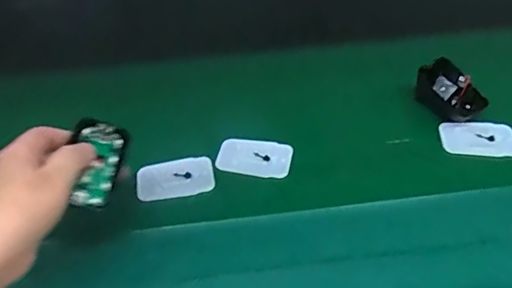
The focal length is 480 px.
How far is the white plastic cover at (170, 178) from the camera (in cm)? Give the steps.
Edges: (135, 186), (213, 172)
Real span: about 7.3 cm
Span in pixels = sqrt((213 - 135)^2 + (186 - 172)^2) = 79 px
Distance from the camera = focal length * real span / span in pixels = 480 * 7.3 / 79 = 44.4 cm
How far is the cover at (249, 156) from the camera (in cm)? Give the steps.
Edges: (218, 151), (290, 163)
Real span: about 7.1 cm
Span in pixels = sqrt((290 - 218)^2 + (163 - 151)^2) = 73 px
Distance from the camera = focal length * real span / span in pixels = 480 * 7.1 / 73 = 46.7 cm
